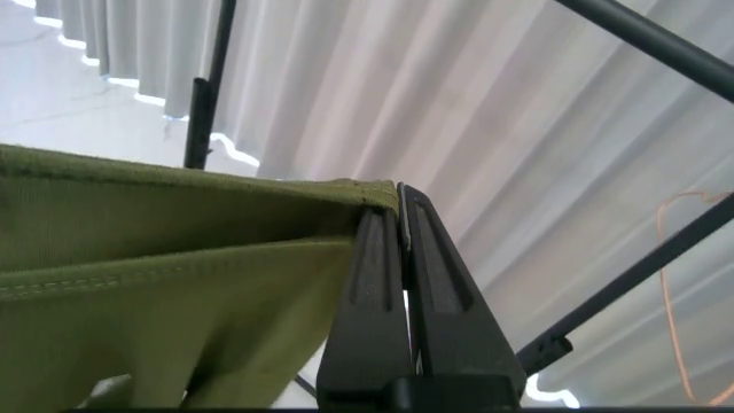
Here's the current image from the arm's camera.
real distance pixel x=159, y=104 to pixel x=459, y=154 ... 139.7 centimeters
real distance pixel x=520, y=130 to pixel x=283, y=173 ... 96.0 centimeters
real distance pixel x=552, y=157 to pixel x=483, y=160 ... 19.9 centimeters
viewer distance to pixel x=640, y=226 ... 103.4 centimeters
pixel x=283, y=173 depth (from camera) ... 160.4 centimeters
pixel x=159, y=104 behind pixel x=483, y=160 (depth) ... 54.4 centimeters
